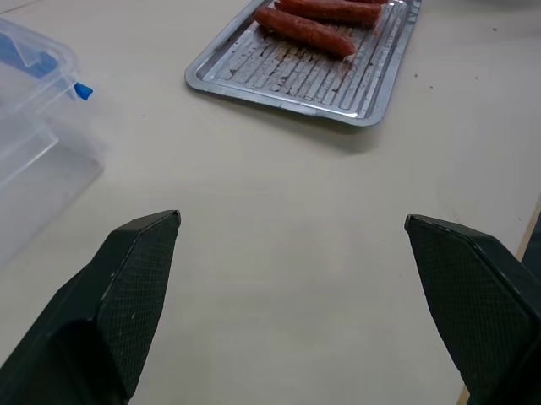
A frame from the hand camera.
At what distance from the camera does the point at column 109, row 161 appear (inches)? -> About 7.3 inches from the camera.
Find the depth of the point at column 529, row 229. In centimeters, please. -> About 17.6 centimeters.
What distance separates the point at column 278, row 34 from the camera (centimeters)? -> It's about 27.2 centimeters away.
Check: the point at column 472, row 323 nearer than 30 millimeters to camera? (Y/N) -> N
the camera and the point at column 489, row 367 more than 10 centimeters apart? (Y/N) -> N
